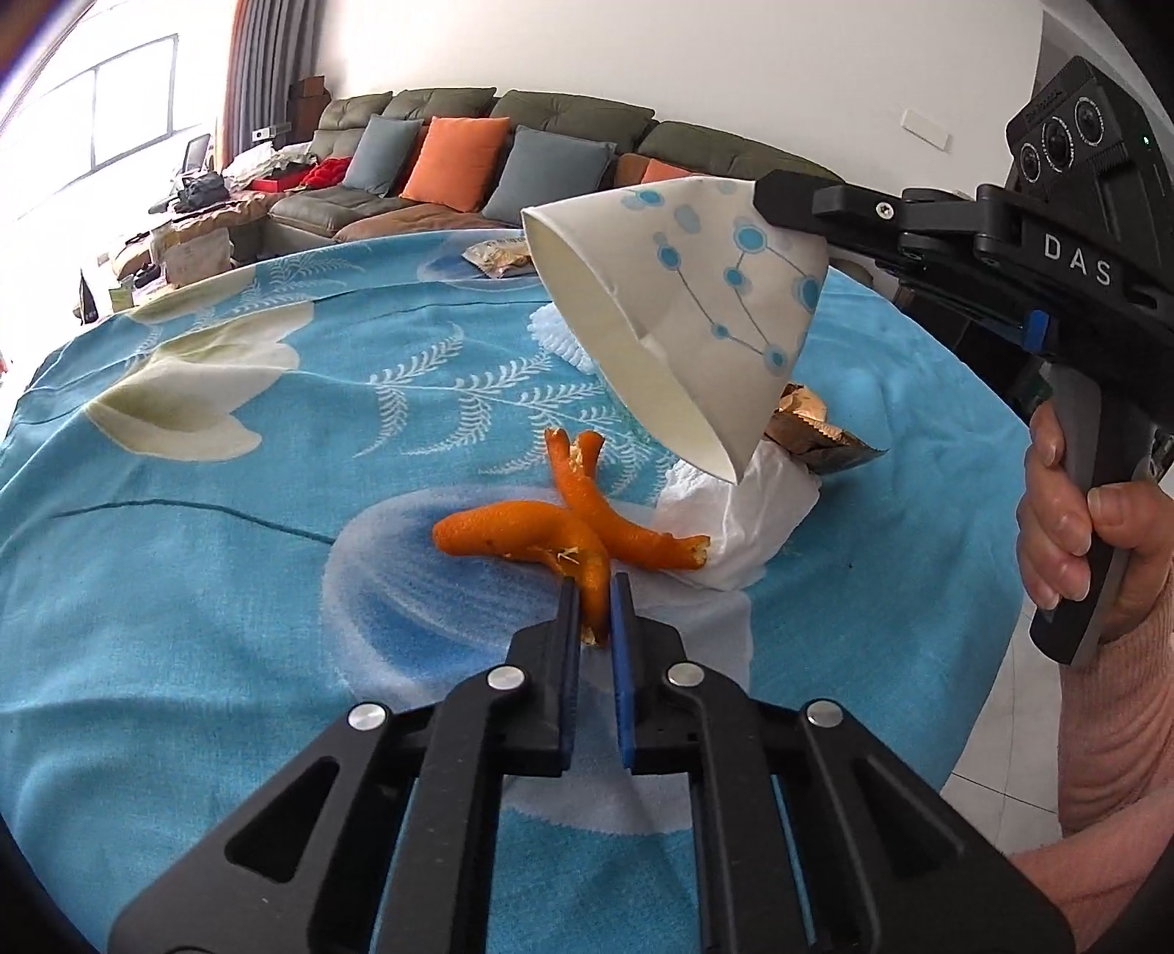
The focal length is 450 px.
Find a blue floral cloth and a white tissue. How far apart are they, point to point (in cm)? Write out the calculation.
Blue floral cloth: at (230, 472), depth ≈ 13.6 cm
White tissue: at (748, 518), depth ≈ 14.5 cm
Offset across the image ≈ 19.7 cm
Depth offset = 14.5 - 13.6 = 0.9 cm
Total distance = √(offset across the image² + depth offset²) = √(19.7² + 0.9²) = 19.7 cm
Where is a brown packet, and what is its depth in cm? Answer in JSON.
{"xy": [800, 428], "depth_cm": 16.1}
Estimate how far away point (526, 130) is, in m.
1.259
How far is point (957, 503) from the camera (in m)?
0.217
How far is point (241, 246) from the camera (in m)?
1.453
